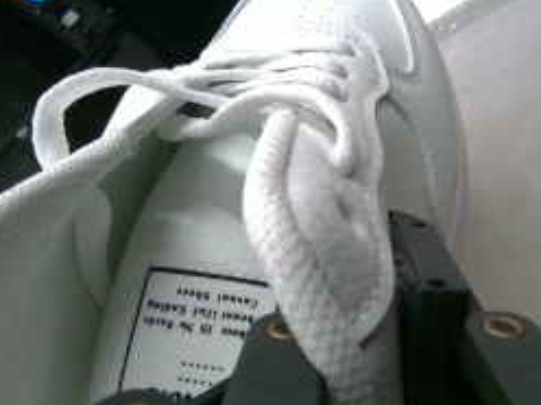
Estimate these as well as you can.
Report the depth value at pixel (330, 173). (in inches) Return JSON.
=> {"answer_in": 3.4}
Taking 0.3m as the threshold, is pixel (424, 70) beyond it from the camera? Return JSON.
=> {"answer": false}
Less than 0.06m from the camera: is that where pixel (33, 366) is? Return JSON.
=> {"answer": false}
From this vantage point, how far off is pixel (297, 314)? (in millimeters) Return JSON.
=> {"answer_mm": 68}
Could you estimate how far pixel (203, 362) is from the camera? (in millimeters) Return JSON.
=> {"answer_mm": 95}
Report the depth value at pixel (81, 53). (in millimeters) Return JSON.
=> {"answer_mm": 1408}
